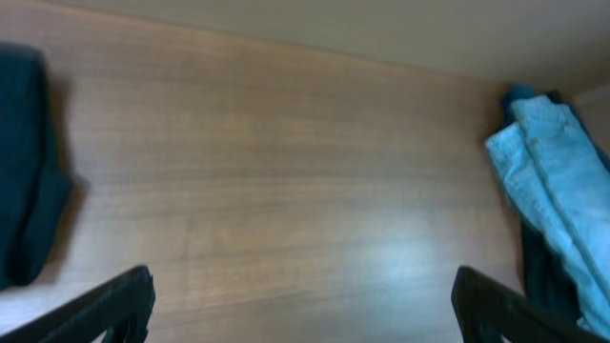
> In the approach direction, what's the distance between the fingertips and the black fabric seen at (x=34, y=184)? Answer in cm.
18.8
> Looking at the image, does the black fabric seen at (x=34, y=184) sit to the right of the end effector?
No
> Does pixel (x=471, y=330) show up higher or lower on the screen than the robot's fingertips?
Lower
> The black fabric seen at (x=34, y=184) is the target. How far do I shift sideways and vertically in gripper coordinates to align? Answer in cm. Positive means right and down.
(-26.1, 6.8)
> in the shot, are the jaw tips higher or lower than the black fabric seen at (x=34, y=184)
Lower
